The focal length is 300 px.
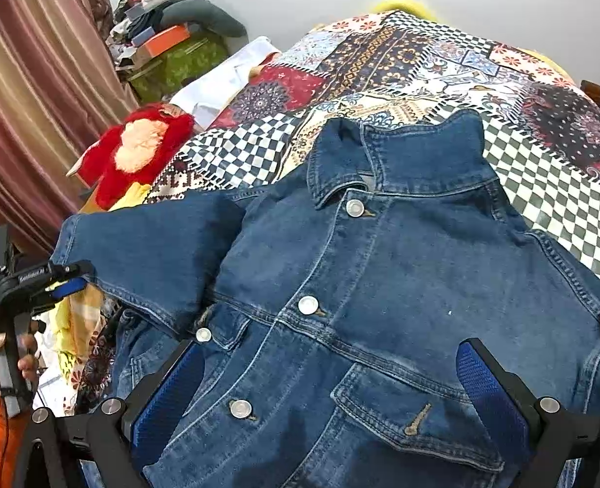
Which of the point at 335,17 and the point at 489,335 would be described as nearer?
the point at 489,335

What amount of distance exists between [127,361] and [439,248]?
13.45 inches

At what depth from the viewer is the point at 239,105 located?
21.13 inches

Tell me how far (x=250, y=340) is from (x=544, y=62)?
2.382 ft

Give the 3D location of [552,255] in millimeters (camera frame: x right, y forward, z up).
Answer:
(213, 187, -8)

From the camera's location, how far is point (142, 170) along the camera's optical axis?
0.555m

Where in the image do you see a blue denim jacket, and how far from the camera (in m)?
(375, 314), 0.225 m

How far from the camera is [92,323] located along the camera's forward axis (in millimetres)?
354

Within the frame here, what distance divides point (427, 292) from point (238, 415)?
17.5 centimetres

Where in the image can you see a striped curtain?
(0, 119)

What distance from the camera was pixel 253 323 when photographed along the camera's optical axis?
0.256 meters

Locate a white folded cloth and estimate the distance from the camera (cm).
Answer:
(224,80), 79.6 cm

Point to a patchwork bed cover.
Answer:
(545, 85)

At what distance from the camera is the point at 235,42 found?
57.07 inches

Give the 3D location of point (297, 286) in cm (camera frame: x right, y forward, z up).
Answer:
(-0.3, 25.9, -3.7)

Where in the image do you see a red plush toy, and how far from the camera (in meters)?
(136, 148), 0.559 meters

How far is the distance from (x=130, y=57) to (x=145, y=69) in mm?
114

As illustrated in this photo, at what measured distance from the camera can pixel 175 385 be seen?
8.4cm

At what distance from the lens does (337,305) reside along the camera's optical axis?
0.776ft

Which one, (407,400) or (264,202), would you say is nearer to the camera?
(407,400)

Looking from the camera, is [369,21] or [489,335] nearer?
[489,335]

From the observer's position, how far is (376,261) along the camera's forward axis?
246 millimetres
